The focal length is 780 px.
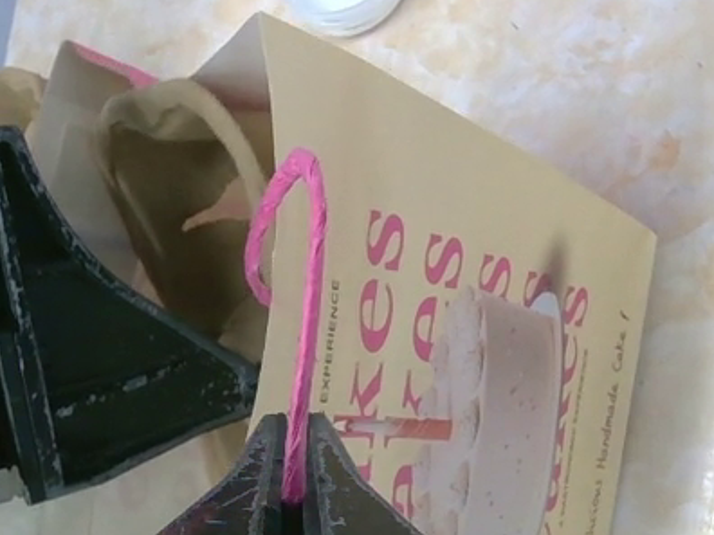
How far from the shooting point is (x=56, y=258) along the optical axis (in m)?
0.205

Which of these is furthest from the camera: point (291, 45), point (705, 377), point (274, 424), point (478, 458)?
point (705, 377)

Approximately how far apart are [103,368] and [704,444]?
292mm

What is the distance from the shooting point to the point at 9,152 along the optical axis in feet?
0.623

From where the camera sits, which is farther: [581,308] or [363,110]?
[581,308]

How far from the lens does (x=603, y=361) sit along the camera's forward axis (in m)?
0.331

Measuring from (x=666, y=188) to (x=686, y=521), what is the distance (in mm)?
167

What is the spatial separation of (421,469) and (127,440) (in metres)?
0.086

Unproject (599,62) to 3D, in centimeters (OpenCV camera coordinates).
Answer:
(13.4, -11.3, 44.8)

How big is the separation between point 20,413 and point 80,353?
2.5cm

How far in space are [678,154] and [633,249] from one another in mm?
90

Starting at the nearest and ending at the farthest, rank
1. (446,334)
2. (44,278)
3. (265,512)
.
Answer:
(265,512) < (44,278) < (446,334)

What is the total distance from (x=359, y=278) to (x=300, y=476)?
87 mm

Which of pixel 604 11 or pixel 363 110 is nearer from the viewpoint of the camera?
pixel 363 110

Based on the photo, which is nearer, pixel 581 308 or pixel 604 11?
pixel 581 308

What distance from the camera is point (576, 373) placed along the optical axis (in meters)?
0.307

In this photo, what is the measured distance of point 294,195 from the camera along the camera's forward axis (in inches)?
6.81

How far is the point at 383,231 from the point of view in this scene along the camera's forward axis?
19.9 cm

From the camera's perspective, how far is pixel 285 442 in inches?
4.92

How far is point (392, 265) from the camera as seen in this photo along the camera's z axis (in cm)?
20.2

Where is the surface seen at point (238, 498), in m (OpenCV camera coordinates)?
(-0.015, 0.029, 0.097)

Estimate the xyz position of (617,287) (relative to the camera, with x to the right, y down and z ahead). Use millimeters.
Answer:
(110, 9, 336)

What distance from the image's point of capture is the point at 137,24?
699 millimetres
